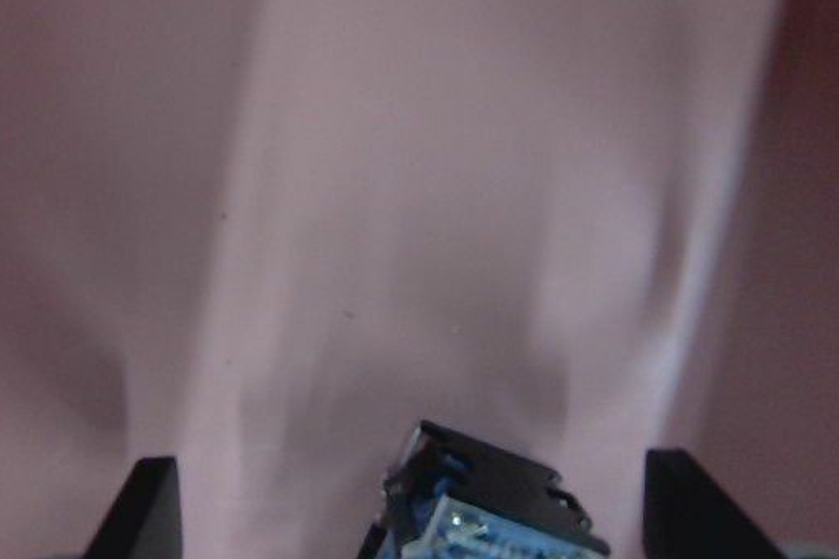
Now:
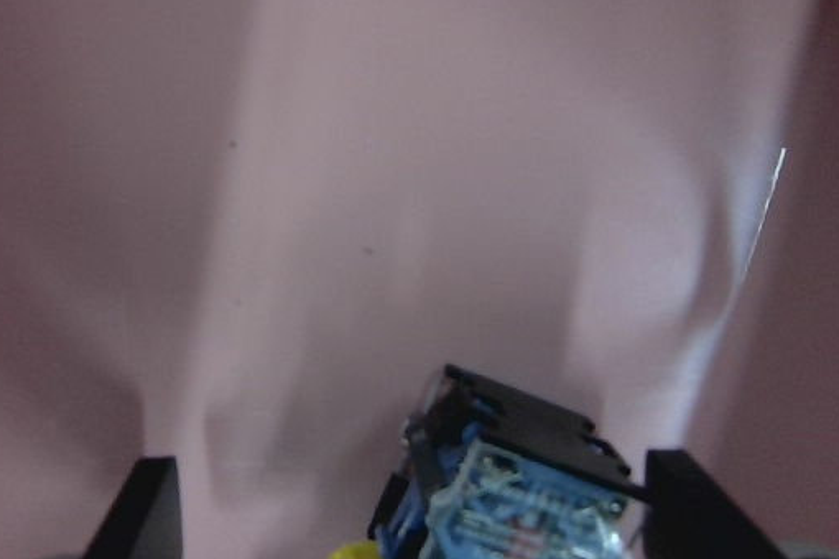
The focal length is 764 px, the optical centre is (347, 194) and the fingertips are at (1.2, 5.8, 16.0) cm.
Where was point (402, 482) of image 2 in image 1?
[381, 532]
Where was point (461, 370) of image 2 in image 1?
[435, 426]
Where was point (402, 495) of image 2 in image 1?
[380, 544]
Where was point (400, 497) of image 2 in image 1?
[378, 546]
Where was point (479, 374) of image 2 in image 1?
[452, 428]
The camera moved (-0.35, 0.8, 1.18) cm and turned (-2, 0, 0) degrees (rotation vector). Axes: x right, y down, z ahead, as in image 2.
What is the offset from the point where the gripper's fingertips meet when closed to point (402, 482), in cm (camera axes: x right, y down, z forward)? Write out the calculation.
Match in image 1: (381, 532)
Lens distortion: small
Without the rotation = (381, 532) rotated by (2, 0, 0) degrees = (381, 501)
Parallax in x = 381 − 402 = -21 px
Pixels from centre = 381 − 347 = 34 px
Depth = (focal length × move right − pixels from centre × move ahead) / parallax = (764 × (-0.35) − 34 × 1.18) / (-21) = (-267.4 − 40.12) / (-21) = -307.52 / (-21) = 14.6 cm
Right of the camera = (x − centre x) × depth / focal length = (402 − 347) × 14.6 / 764 = 1.1 cm
Down from the camera = (y − centre y) × depth / focal length = (482 − 194) × 14.6 / 764 = 5.5 cm
Offset = (right, down, depth) − fingertips = (1.1, 5.5, 14.6) − (1.2, 5.8, 16.0) = (-0.1, -0.3, -1.4) cm
Is that point where the fingertips would close? yes
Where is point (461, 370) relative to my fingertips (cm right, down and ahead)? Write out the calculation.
Match in image 1: (435, 426)
Lens distortion: small
Without the rotation = (435, 426) rotated by (2, 0, 0) degrees = (434, 397)
Parallax in x = 434 − 461 = -27 px
Pixels from centre = 434 − 347 = 87 px
Depth = (focal length × move right − pixels from centre × move ahead) / parallax = (764 × (-0.35) − 87 × 1.18) / (-27) = (-267.4 − 102.66) / (-27) = -370.06 / (-27) = 13.7 cm
Right of the camera = (x − centre x) × depth / focal length = (461 − 347) × 13.7 / 764 = 2.0 cm
Down from the camera = (y − centre y) × depth / focal length = (370 − 194) × 13.7 / 764 = 3.2 cm
Offset = (right, down, depth) − fingertips = (2.0, 3.2, 13.7) − (1.2, 5.8, 16.0) = (0.8, -2.6, -2.3) cm
Is that point where the fingertips would close? no
